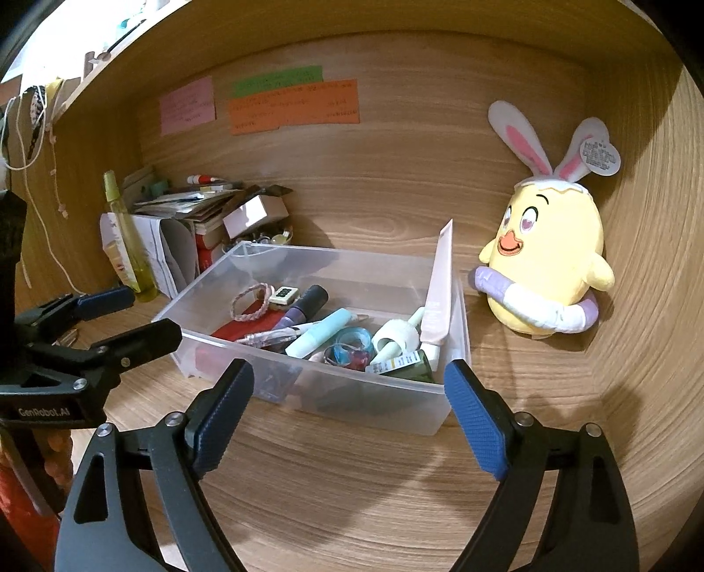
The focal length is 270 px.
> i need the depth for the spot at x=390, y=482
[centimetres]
16.3 cm
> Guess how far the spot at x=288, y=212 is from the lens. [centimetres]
41.4 cm
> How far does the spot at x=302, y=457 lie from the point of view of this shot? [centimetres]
18.1 cm
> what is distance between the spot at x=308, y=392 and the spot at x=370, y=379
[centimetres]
5.7 cm
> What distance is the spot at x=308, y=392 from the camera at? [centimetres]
19.0 cm
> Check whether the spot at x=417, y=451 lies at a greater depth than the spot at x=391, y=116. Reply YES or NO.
NO
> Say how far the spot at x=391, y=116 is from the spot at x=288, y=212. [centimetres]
21.6 cm
